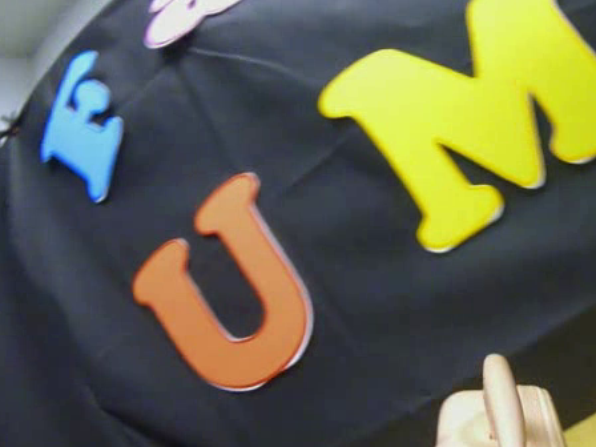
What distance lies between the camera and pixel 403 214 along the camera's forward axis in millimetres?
428

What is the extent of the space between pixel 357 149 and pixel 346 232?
0.326 ft

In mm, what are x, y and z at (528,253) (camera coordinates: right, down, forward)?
(237, 33, 386)

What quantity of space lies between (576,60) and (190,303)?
55.1 centimetres

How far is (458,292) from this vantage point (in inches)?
16.48

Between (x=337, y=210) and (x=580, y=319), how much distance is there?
304mm

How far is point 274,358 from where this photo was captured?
0.508m

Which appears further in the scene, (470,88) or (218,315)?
(218,315)

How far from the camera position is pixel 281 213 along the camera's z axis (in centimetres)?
47.9

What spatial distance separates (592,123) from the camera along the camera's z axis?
335 millimetres

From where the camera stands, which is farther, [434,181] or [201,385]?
[201,385]

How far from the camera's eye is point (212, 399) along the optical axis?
1.847 feet

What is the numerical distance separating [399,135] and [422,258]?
14.9 centimetres

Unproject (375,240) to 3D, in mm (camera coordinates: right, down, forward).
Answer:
(83, 20, 445)

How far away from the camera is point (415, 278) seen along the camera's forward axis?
1.424ft

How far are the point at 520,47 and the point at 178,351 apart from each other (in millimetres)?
592

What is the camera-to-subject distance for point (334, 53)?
0.427m

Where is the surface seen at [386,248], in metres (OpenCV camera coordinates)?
(0.095, 0.030, 0.441)

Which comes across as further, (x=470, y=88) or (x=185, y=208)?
(x=185, y=208)

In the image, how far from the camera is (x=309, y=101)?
446 mm

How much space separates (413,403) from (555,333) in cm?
20.0
